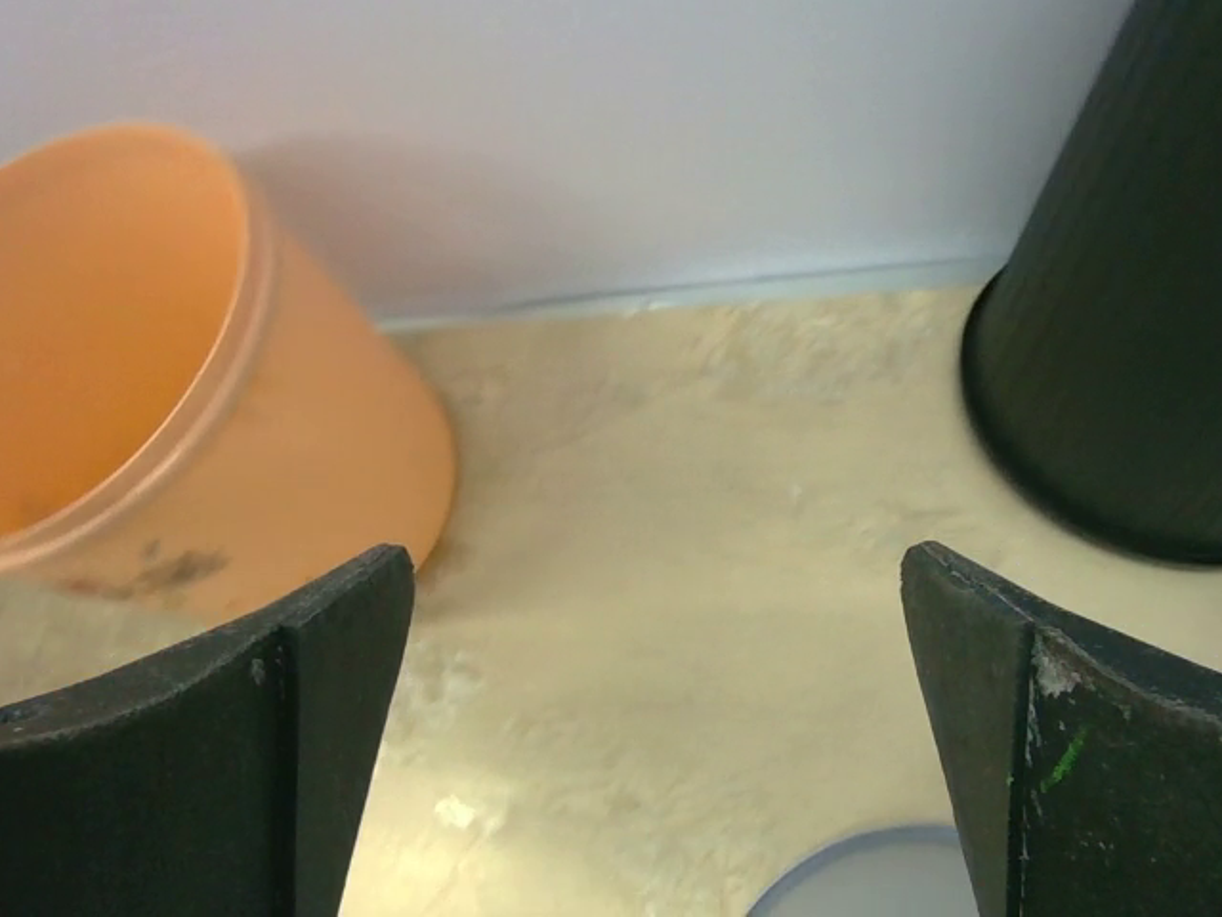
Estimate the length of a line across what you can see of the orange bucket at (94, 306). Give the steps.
Real size ≈ 22.5 cm
Edges: (118, 596), (189, 137)
Apparent size = √((189 − 118)² + (596 − 137)²) = 464 px
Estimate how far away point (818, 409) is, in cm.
53.9
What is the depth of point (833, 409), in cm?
53.6
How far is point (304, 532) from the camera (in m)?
0.43
